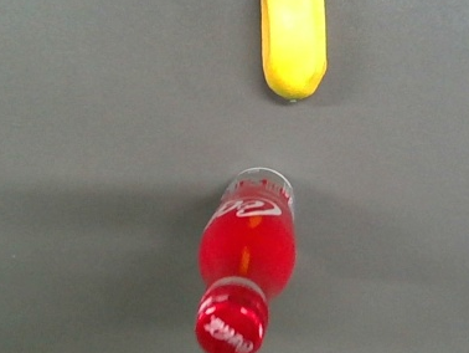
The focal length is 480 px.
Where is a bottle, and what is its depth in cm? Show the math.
Location: (247, 246)
Edge pixels: (198, 262), (294, 267)
Apparent span = √((294 − 198)² + (267 − 262)²) = 96 px
Real span ≈ 4.7 cm
Distance from the camera = focal length × real span / apparent span = 480 × 4.7 / 96 = 23.5 cm
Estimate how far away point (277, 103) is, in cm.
33.9
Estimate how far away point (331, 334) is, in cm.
38.8
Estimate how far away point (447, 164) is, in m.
0.35
